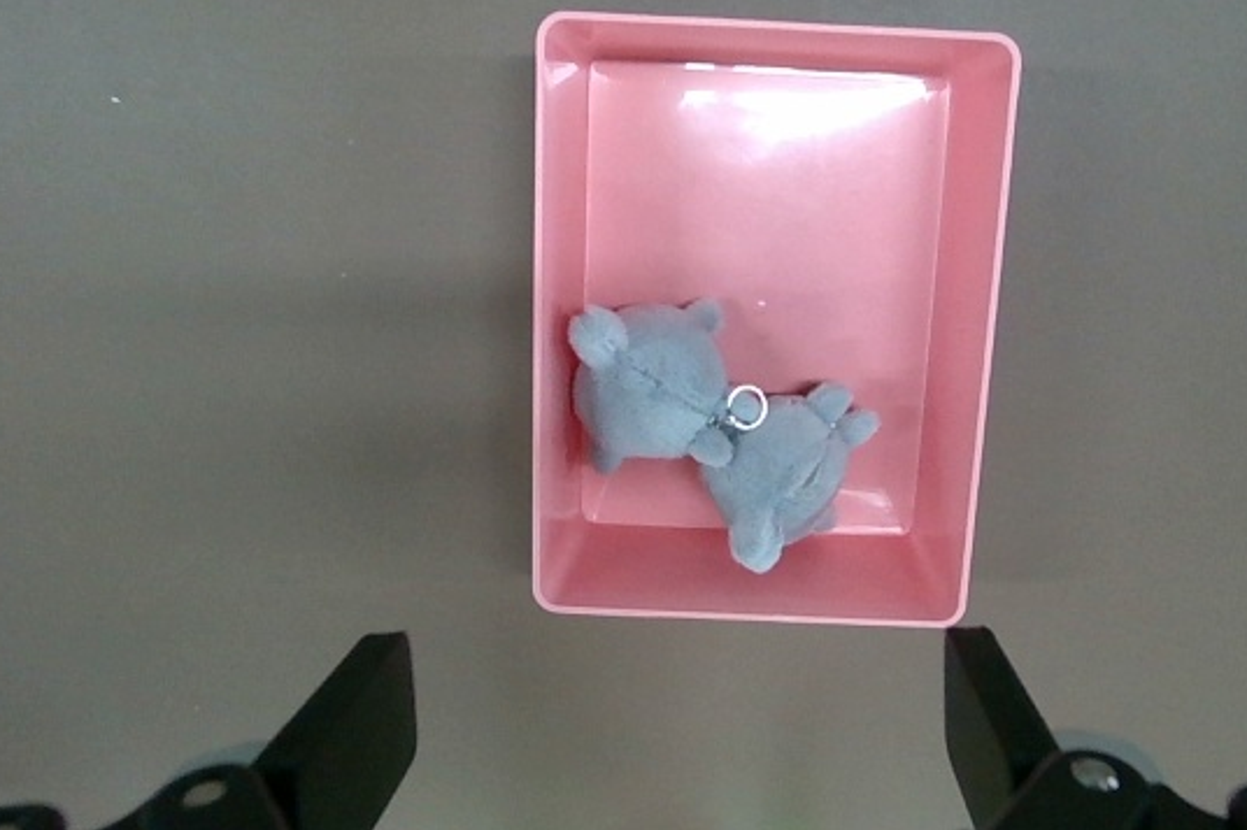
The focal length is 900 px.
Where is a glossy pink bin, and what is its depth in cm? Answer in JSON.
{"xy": [803, 175], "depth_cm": 55.2}
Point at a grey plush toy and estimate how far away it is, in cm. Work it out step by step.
Position in the image: (775, 487)
Opposite edges: (728, 535), (852, 411)
Apparent size = sqrt((852 - 728)^2 + (535 - 411)^2) = 175 px
Physical size ≈ 10.5 cm
Depth = focal length * physical size / apparent size = 900 * 10.5 / 175 = 54.0 cm
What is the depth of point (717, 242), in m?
0.560
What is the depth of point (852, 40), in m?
0.463
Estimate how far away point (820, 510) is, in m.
0.530
